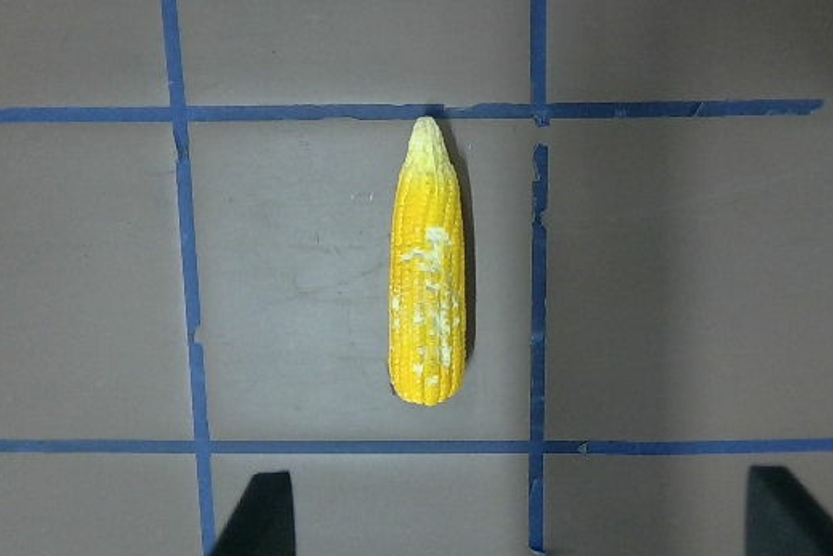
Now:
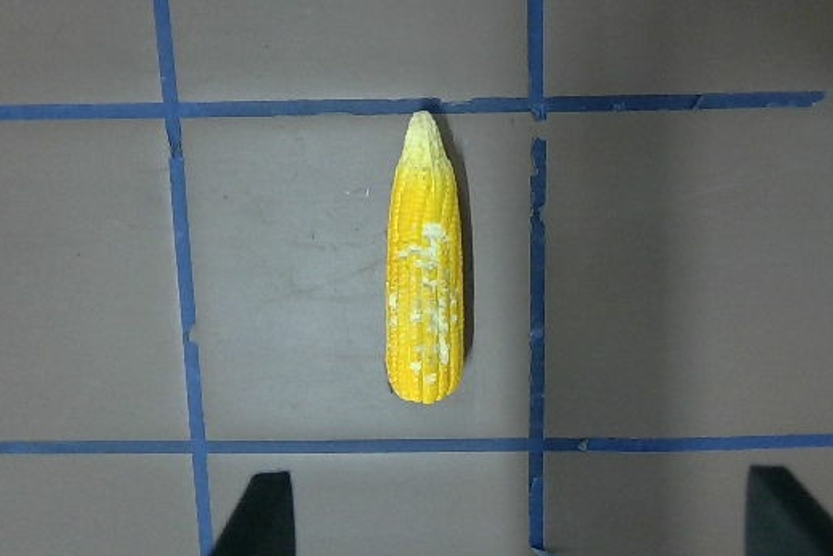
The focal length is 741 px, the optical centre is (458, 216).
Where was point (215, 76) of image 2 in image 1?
[222, 80]
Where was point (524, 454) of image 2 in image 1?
[525, 456]
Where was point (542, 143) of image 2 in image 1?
[544, 149]
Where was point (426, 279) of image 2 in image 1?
[429, 282]
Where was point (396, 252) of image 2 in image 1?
[399, 255]
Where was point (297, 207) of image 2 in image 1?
[301, 210]
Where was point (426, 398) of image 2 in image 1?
[428, 400]
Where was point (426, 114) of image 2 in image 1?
[430, 119]
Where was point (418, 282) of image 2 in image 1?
[421, 285]
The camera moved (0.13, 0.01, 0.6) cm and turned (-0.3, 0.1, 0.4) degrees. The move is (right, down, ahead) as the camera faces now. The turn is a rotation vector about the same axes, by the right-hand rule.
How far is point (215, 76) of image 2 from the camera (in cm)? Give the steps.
Match in image 1: (222, 80)
Lens distortion: small
Corrected for the turn = (222, 80) rotated by (0.3, -0.1, -0.4) degrees = (219, 78)
Shift in x = 219 - 215 = 4 px, too small to triangulate
Estimated depth ≈ 48.0 cm
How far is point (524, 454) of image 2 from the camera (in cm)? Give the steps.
Match in image 1: (525, 456)
Lens distortion: small
Corrected for the turn = (525, 456) rotated by (0.3, -0.1, -0.4) degrees = (525, 451)
Shift in y = 451 - 454 = -3 px, too small to triangulate
Estimated depth ≈ 52.8 cm
